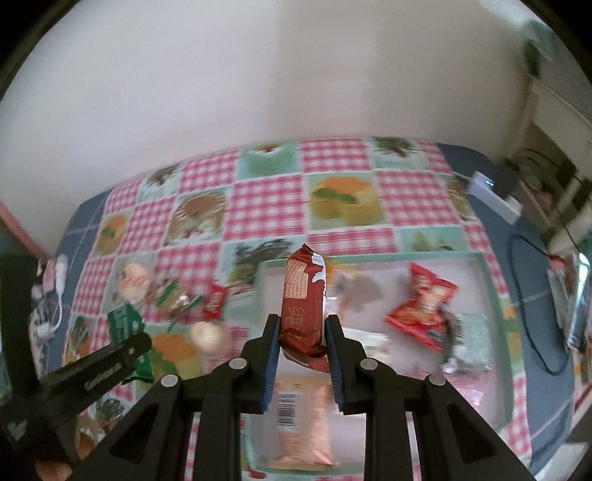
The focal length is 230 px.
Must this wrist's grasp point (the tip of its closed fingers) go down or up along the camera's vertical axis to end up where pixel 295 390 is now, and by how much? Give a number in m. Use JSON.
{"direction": "down", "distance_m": 0.080}

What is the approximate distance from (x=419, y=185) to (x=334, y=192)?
150mm

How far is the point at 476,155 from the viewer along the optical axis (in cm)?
37.8

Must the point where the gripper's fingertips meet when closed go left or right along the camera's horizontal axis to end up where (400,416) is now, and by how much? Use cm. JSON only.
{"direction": "right", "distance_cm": 2.8}

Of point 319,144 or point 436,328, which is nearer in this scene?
point 436,328

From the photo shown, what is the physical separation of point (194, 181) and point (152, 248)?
0.153 meters

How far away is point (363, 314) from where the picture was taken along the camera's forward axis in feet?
0.787

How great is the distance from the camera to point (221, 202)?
1.171 ft

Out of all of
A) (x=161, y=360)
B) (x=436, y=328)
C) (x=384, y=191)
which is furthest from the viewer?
(x=384, y=191)

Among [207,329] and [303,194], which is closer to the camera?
[207,329]

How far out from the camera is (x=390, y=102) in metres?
0.342

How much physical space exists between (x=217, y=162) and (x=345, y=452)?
1.610ft

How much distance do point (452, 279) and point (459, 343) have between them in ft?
0.306

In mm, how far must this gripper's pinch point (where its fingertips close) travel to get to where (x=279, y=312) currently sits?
127

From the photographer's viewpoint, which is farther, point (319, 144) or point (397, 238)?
point (319, 144)

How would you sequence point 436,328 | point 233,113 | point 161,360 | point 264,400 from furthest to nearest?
point 233,113 → point 161,360 → point 436,328 → point 264,400

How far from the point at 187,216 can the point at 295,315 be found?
32.4 centimetres

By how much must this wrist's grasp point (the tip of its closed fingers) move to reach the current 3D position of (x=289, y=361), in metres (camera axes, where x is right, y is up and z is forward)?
(-0.012, -0.070, 0.094)

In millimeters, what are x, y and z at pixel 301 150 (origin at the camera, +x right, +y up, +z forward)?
(4, 201, 382)

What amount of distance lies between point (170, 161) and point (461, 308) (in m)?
0.620

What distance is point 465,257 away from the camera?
24.0 centimetres

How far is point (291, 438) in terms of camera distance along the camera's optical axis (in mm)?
150

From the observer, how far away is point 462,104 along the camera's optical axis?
1.024ft

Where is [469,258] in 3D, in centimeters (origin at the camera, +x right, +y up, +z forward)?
(22.4, 0.2, 24.0)

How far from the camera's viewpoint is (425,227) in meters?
0.291

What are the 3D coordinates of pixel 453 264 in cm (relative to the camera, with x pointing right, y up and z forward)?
(20.0, -0.5, 24.8)

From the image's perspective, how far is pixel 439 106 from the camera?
0.329 m
